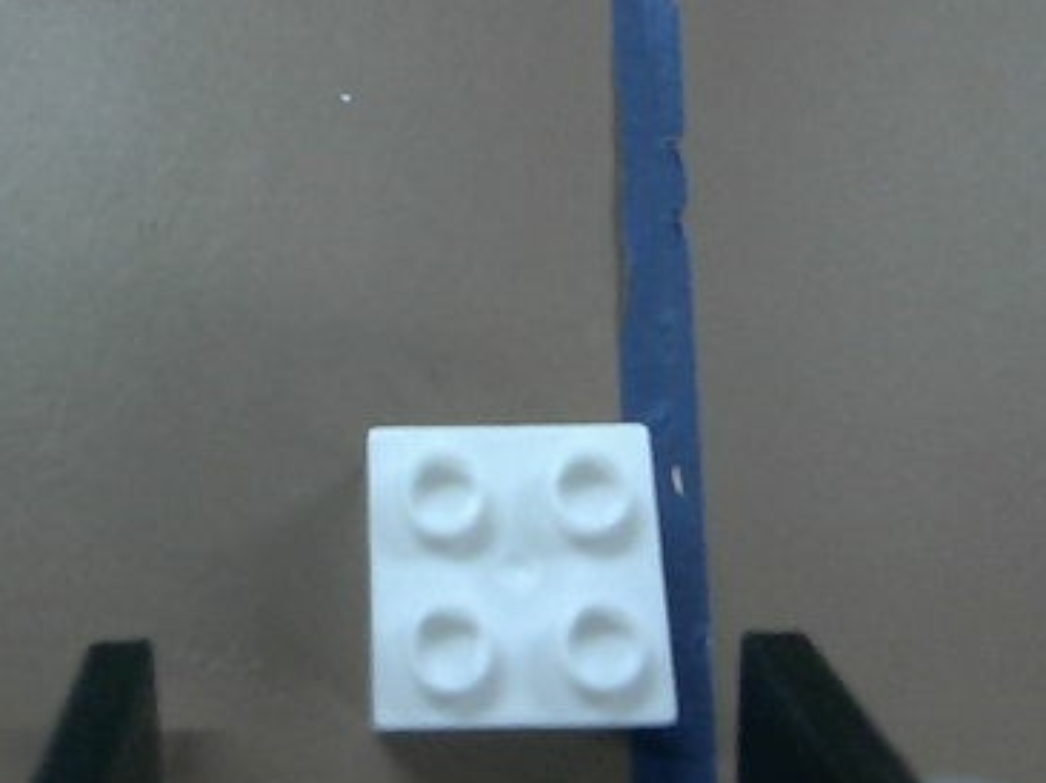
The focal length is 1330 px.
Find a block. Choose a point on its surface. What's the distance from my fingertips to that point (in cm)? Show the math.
Where the fingertips would meet: pixel (444, 704), depth: about 16.0 cm
Block: pixel (515, 535), depth: about 14.5 cm
Ahead = object depth - fingertip depth = 14.5 - 16.0 = -1.5 cm
Right of the fingertips: about 0.7 cm
Down from the fingertips: about -2.4 cm
Straight-line distance = sqrt(ahead^2 + right^2 + down^2) = sqrt((-1.5)^2 + 0.7^2 + (-2.4)^2) = 2.9 cm
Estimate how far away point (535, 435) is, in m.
0.149
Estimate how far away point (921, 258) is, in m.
0.179
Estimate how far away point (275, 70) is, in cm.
18.7
